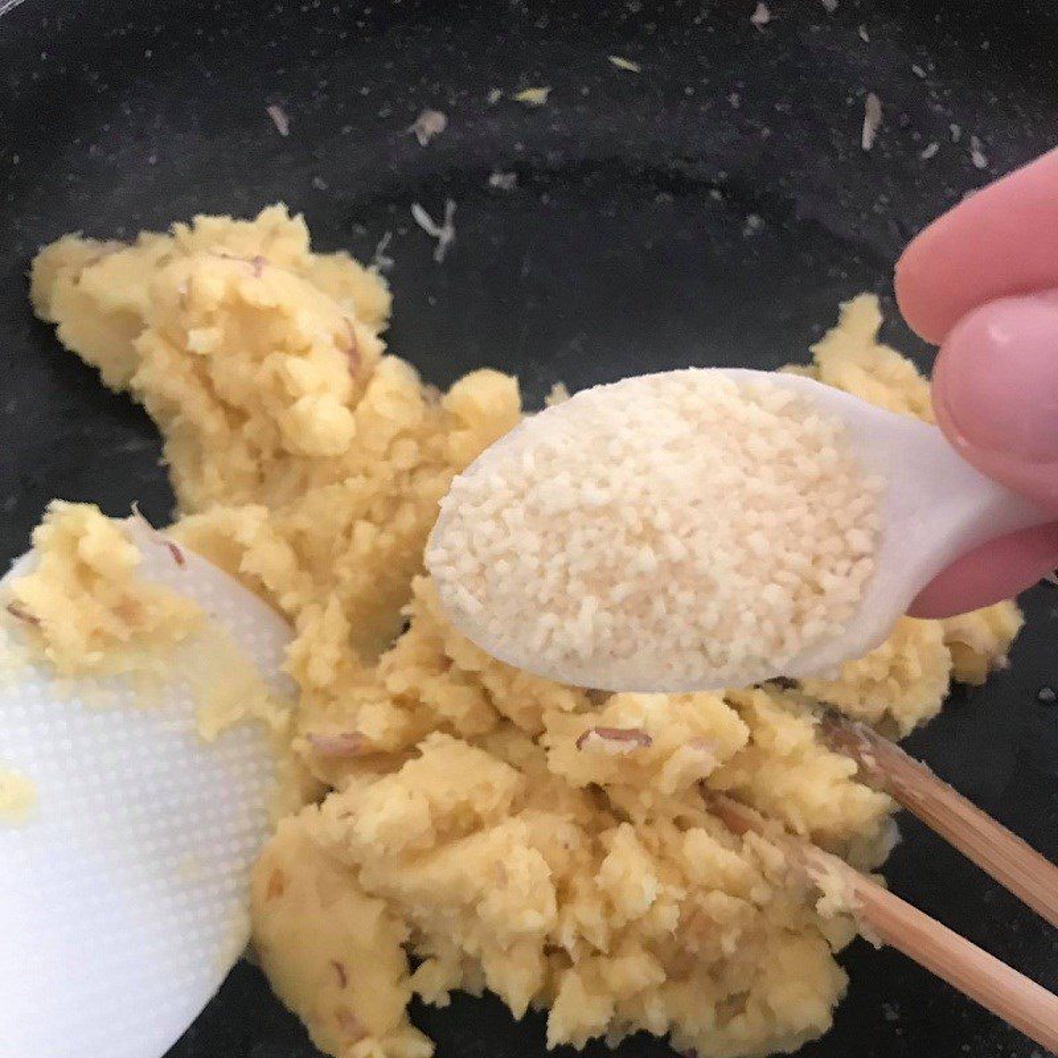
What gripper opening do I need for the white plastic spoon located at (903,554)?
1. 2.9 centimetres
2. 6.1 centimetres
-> 1
